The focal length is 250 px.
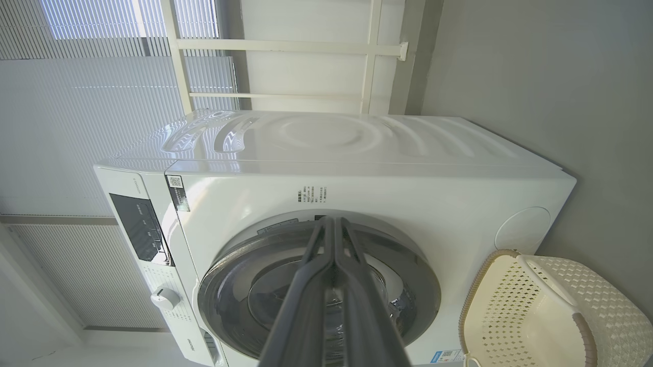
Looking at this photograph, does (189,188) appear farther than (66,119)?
No

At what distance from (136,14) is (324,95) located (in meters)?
0.861

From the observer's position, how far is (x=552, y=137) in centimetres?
48.2

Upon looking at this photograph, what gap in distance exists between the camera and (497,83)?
2.127ft

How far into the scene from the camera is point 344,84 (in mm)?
1141

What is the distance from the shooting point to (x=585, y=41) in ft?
1.349

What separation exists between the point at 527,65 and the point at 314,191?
0.571m

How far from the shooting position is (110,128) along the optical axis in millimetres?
1232

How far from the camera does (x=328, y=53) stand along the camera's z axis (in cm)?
107.7

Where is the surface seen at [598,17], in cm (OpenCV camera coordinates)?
(45.4, -27.7, 38.4)

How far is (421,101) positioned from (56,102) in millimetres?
1741

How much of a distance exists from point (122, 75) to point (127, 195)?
1.107 m

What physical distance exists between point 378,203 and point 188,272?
0.377 meters

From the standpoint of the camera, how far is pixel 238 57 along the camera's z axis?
1.062m

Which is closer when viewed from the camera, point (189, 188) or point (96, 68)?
point (189, 188)

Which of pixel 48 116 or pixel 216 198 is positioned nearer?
pixel 216 198

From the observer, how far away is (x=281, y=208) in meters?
0.403

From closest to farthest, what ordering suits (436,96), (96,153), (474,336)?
(474,336) → (436,96) → (96,153)

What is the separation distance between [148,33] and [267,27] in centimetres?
52.5

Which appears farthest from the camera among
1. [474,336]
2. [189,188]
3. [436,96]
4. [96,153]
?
[96,153]

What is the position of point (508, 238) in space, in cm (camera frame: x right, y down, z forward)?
(33.7, 10.3, 45.4)

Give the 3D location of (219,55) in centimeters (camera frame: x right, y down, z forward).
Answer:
(-45.4, -54.0, 105.0)

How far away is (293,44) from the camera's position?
1026mm
